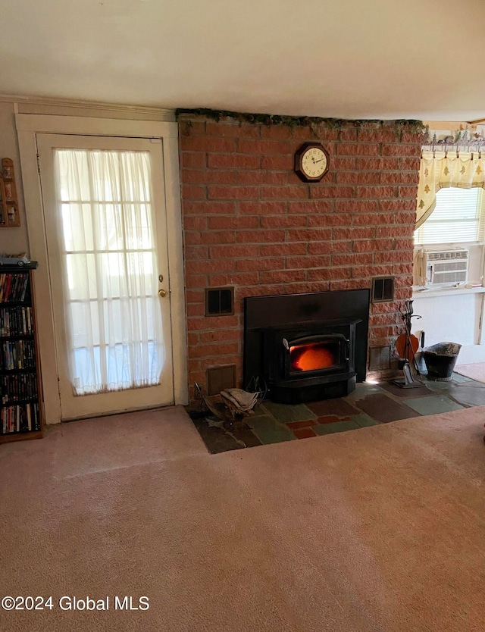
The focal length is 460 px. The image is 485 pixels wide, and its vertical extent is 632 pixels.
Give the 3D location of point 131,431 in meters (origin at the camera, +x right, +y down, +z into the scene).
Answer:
(-0.81, 0.84, 3.38)

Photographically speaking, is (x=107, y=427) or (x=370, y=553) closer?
(x=370, y=553)

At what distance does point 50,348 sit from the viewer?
341 centimetres

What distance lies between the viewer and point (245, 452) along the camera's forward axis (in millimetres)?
3057

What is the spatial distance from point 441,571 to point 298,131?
314 cm

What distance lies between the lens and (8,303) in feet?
9.99

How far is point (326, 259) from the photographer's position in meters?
4.02

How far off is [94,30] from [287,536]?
2.42 metres

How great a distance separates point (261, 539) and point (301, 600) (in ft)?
1.29

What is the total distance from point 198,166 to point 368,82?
133 centimetres

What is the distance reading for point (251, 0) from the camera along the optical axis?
1.66 meters

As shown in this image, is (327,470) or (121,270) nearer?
(327,470)

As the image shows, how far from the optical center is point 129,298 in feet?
11.5

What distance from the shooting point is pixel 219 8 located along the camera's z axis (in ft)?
5.67

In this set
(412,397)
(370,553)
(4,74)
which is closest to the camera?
(370,553)

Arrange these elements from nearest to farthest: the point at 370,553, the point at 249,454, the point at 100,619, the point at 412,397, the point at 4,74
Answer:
the point at 100,619, the point at 370,553, the point at 4,74, the point at 249,454, the point at 412,397

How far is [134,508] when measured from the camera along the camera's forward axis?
2465 millimetres

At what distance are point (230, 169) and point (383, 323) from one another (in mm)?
1987

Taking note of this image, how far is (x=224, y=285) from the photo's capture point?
371 cm

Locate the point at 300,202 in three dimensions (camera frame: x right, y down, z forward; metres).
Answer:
(0.48, -0.94, 3.84)

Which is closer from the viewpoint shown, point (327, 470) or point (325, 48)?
point (325, 48)

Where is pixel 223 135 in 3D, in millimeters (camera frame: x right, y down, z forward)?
(-141, -1371, 3516)

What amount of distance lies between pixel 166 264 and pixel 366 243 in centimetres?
180
